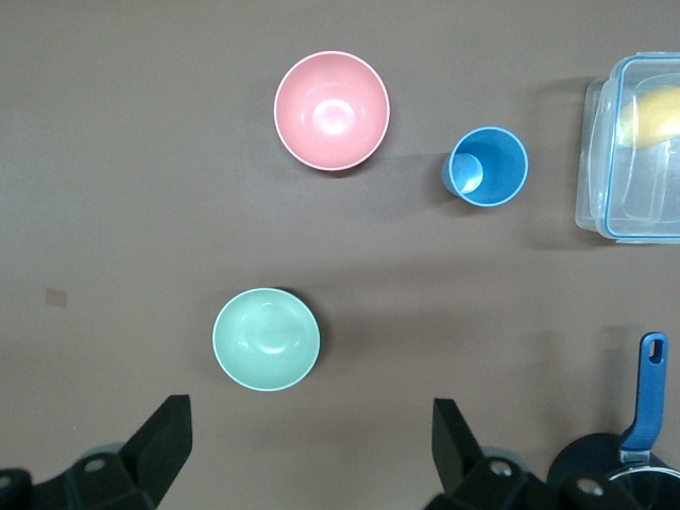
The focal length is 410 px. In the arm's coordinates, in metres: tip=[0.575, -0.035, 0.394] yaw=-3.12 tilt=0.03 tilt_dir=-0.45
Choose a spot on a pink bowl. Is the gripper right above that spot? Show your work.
Pink bowl: at (330, 109)
Going straight down, the gripper lands at: (340, 271)
Offset right in the image: about -0.010 m
Offset up in the image: about 0.207 m
Image right, in the arm's axes = (cos(yaw), sin(yaw)) = (cos(-3.12), sin(-3.12)) = (-1.000, -0.022)
Image up, in the arm's axes = (-sin(yaw), cos(yaw)) = (0.022, -1.000)
Move = offset right * image right + offset up * image up = -0.010 * (-1.000, -0.022) + 0.207 * (0.022, -1.000) = (0.015, -0.207) m
Target = tip + move = (0.575, -0.035) + (0.015, -0.207) = (0.590, -0.242) m
Length of the move = sqrt(0.015^2 + (-0.207)^2) = 0.208 m
Lined up (within 0.02 m)? 0.208 >= 0.02, so no
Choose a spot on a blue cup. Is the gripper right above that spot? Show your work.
Blue cup: at (486, 168)
Going straight down, the gripper lands at: (340, 271)
Offset right in the image: about 0.186 m
Offset up in the image: about 0.133 m
Image right, in the arm's axes = (cos(yaw), sin(yaw)) = (cos(-3.12), sin(-3.12)) = (-1.000, -0.022)
Image up, in the arm's axes = (-sin(yaw), cos(yaw)) = (0.022, -1.000)
Move = offset right * image right + offset up * image up = 0.186 * (-1.000, -0.022) + 0.133 * (0.022, -1.000) = (-0.183, -0.137) m
Target = tip + move = (0.575, -0.035) + (-0.183, -0.137) = (0.392, -0.172) m
Length of the move = sqrt((-0.183)^2 + (-0.137)^2) = 0.229 m
Lined up (within 0.02 m)? 0.229 >= 0.02, so no
